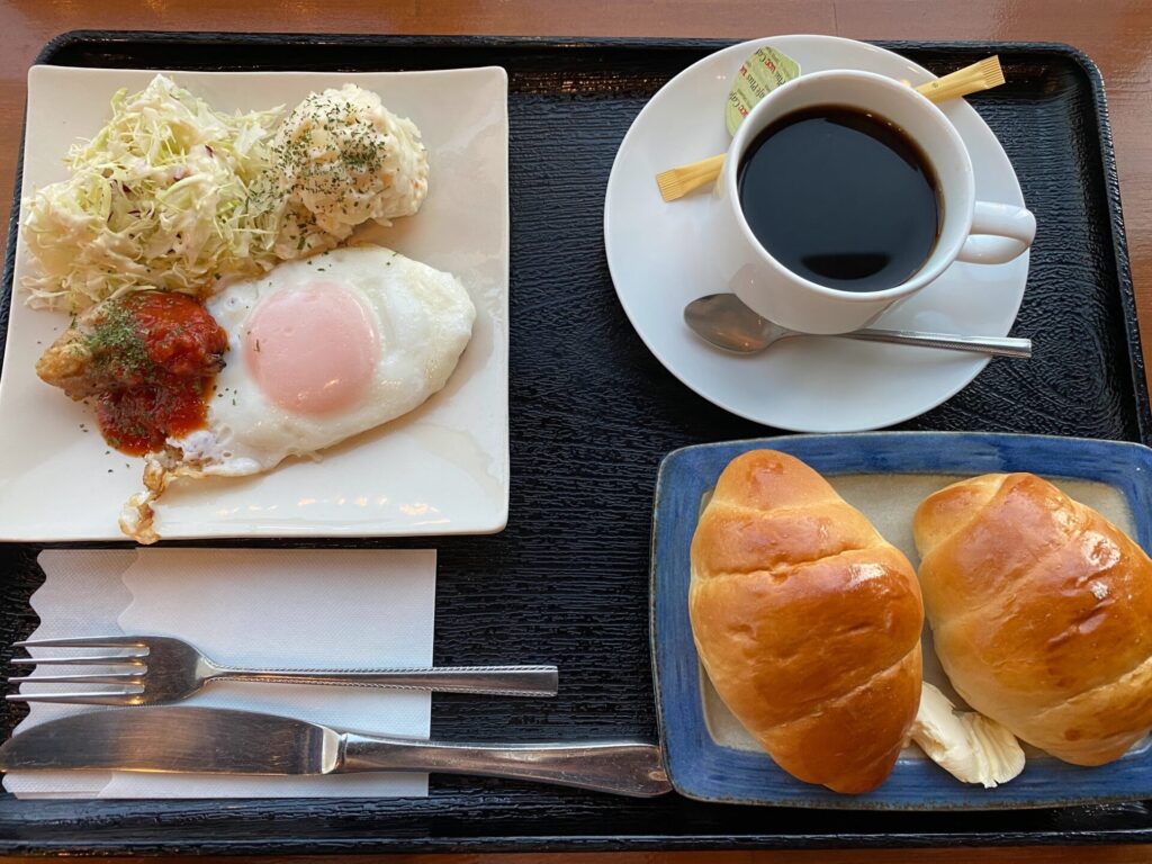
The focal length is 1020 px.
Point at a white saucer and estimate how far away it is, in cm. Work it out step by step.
Position in the image: (790, 365)
Edges: (618, 153), (970, 378)
Size in pixels = sqrt((970 - 618)^2 + (378 - 153)^2) = 418 px
Physical size: about 15.0 cm
Distance from the camera = focal length * physical size / size in pixels = 1020 * 15.0 / 418 = 36.6 cm
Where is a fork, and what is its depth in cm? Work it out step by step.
Position in the image: (194, 673)
Edges: (14, 664), (554, 682)
Size in pixels = sqrt((554 - 14)^2 + (682 - 664)^2) = 540 px
Physical size: about 18.6 cm
Distance from the camera = focal length * physical size / size in pixels = 1020 * 18.6 / 540 = 35.1 cm
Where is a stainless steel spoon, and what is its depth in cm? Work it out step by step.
Position in the image: (761, 332)
Edges: (684, 318), (1029, 349)
Size in pixels = sqrt((1029 - 684)^2 + (349 - 318)^2) = 346 px
Physical size: about 12.3 cm
Distance from the camera = focal length * physical size / size in pixels = 1020 * 12.3 / 346 = 36.3 cm
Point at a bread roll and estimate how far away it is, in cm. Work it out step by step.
Position in the image: (807, 621)
Edges: (745, 455), (866, 789)
Size in pixels = sqrt((866 - 745)^2 + (789 - 455)^2) = 355 px
Physical size: about 11.1 cm
Distance from the camera = focal length * physical size / size in pixels = 1020 * 11.1 / 355 = 31.9 cm
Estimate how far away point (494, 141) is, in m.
0.386
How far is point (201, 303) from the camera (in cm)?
38.2
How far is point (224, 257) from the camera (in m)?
0.381
